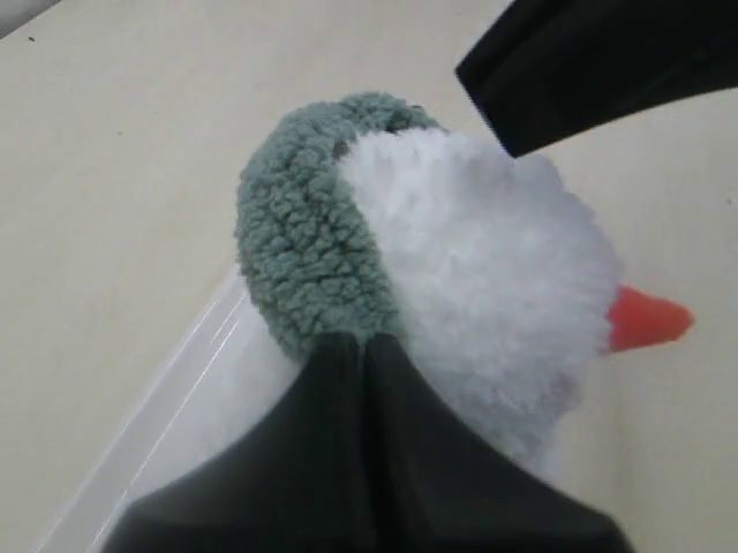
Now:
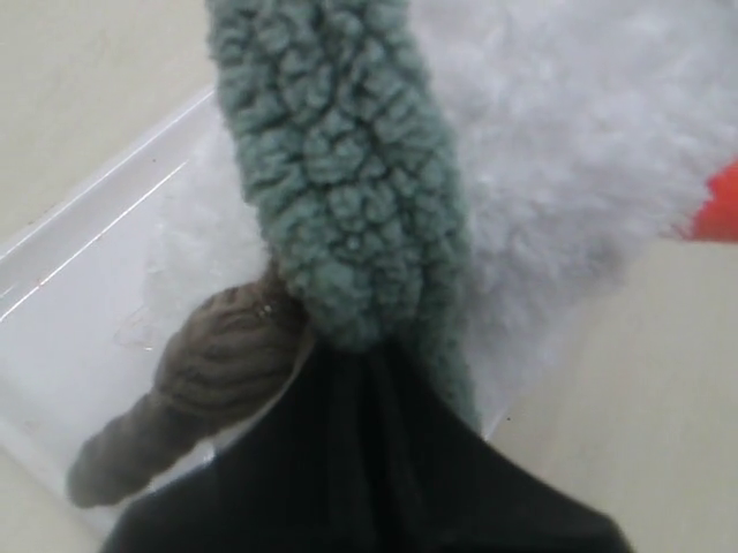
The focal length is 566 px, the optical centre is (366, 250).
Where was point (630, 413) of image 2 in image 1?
[634, 484]
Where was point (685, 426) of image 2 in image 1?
[683, 481]
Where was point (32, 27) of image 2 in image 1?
[19, 297]
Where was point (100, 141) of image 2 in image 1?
[103, 380]
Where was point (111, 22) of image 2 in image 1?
[89, 274]
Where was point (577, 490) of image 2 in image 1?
out of view
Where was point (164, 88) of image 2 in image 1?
[149, 316]
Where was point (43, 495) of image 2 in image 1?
out of view
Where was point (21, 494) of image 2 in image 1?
out of view
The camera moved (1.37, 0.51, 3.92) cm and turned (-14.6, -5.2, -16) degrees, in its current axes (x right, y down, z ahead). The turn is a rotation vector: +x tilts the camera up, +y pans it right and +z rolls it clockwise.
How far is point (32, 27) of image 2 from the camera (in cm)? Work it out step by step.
Same point in image 1: (19, 297)
Lens distortion: small
With the camera's turn undone = (19, 297) rotated by (14.6, 5.2, 16) degrees = (96, 65)
Shift in x = 96 - 32 = 64 px
Pixels from centre = 96 - 366 = -270 px
Depth = (focal length * move right - pixels from centre * move ahead) / shift = (566 * 1.37 - (-270) * 3.92) / 64 = (775.42 - (-1058.4)) / 64 = 1833.82 / 64 = 28.7 cm
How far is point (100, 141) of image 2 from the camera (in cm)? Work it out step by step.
Same point in image 1: (103, 380)
Lens distortion: small
With the camera's turn undone = (103, 380) rotated by (14.6, 5.2, 16) degrees = (160, 167)
Shift in x = 160 - 100 = 60 px
Pixels from centre = 160 - 366 = -206 px
Depth = (focal length * move right - pixels from centre * move ahead) / shift = (566 * 1.37 - (-206) * 3.92) / 60 = (775.42 - (-807.52)) / 60 = 1582.94 / 60 = 26.4 cm
